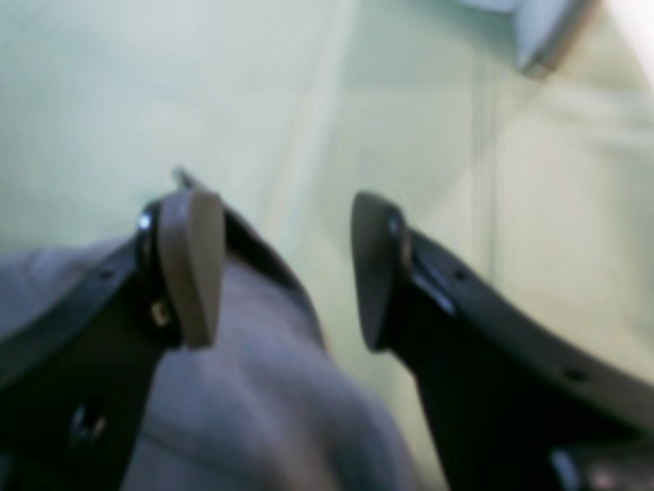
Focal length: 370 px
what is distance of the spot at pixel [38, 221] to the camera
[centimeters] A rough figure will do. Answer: 20 cm.
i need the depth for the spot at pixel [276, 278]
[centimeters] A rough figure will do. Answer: 21 cm.
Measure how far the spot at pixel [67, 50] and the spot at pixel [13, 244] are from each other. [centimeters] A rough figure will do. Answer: 18 cm.
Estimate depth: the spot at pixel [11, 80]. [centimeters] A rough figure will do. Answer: 25 cm.
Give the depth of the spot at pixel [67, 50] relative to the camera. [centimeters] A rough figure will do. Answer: 27 cm.
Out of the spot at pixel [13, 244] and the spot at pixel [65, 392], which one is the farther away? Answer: The spot at pixel [13, 244].
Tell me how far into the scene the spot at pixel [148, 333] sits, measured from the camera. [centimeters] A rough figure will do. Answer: 8 cm.
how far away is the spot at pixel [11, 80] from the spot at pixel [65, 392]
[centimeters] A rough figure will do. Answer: 31 cm.
